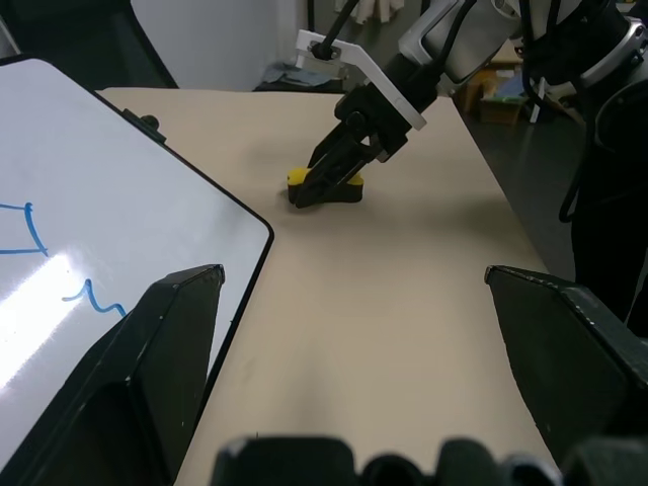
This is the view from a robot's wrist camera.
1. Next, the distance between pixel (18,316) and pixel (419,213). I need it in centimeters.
approximately 28.5cm
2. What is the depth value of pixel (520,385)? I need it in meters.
approximately 0.085m
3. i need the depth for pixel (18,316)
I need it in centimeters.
approximately 16.2cm
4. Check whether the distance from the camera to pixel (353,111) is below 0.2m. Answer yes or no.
no
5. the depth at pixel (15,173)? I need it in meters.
approximately 0.199m
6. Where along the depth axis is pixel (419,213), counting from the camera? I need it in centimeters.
approximately 34.7cm
